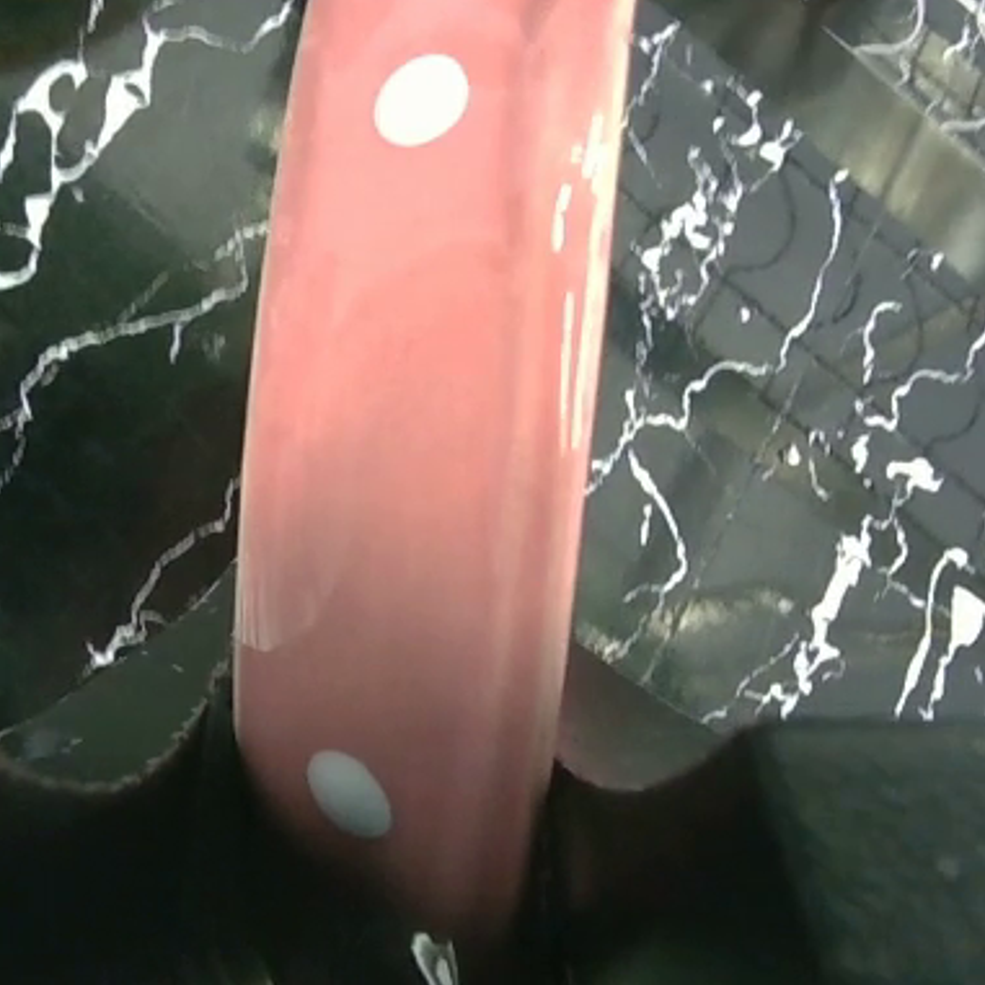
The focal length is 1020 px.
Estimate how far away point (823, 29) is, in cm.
27.1
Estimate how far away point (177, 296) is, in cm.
26.1
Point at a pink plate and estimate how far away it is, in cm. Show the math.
Location: (430, 327)
Opposite edges: (256, 334), (596, 370)
Size in the image = √((596 − 256)² + (370 − 334)²) = 342 px
Actual size ≈ 2.8 cm
Distance from the camera = focal length × actual size ÷ size in the image = 1020 × 2.8 ÷ 342 = 8.4 cm
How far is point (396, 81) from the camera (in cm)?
8.2
